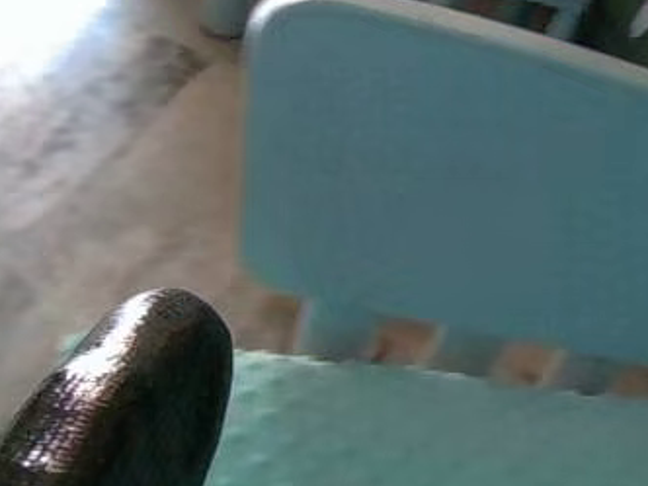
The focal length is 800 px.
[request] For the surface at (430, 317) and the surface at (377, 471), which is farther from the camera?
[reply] surface at (430, 317)
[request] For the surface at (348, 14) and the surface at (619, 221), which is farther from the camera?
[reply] surface at (619, 221)
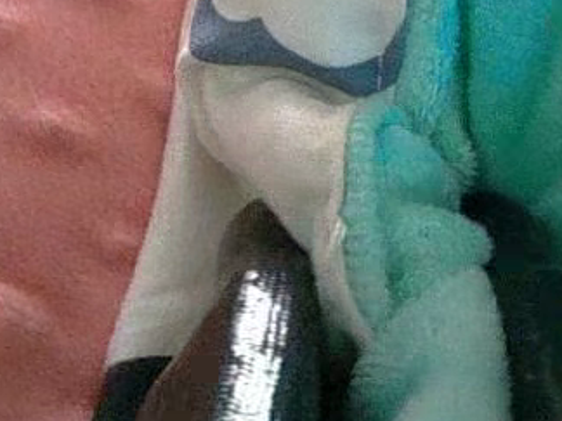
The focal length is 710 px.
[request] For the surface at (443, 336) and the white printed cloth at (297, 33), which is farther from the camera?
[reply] white printed cloth at (297, 33)
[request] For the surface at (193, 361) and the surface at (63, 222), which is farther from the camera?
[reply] surface at (63, 222)
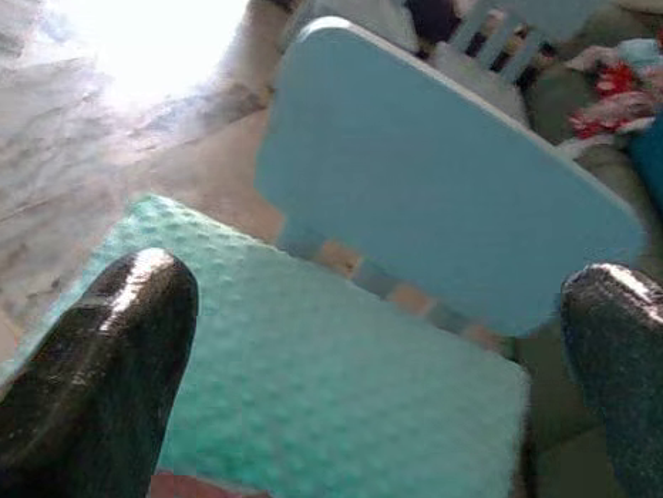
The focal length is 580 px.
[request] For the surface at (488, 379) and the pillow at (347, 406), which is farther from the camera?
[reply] surface at (488, 379)
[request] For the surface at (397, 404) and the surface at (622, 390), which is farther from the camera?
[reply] surface at (397, 404)
